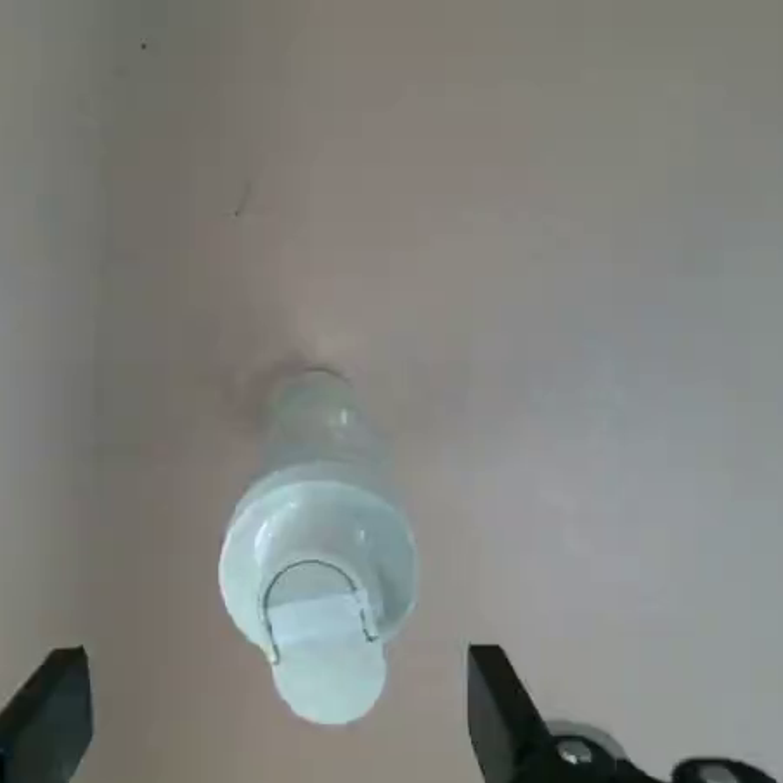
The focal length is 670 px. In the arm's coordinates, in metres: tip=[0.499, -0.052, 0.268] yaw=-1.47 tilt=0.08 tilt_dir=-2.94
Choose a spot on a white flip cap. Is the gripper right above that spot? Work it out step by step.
White flip cap: at (319, 593)
Where the gripper would land: (286, 626)
Error right in the picture ≈ 0.009 m
Error up in the picture ≈ 0.007 m
Picture right, in the arm's axes = (cos(yaw), sin(yaw)) = (cos(-1.47), sin(-1.47)) = (0.101, -0.995)
Picture up, in the arm's axes = (-sin(yaw), cos(yaw)) = (0.995, 0.101)
Move = error right · picture right + error up · picture up = 0.009 · (0.101, -0.995) + 0.007 · (0.995, 0.101) = (0.008, -0.008) m
Goal = tip + move = (0.499, -0.052) + (0.008, -0.008) = (0.507, -0.060) m
Distance to move = √(0.008² + (-0.008)²) = 0.011 m
Lined up (within 0.02 m)? 0.011 < 0.02, so yes
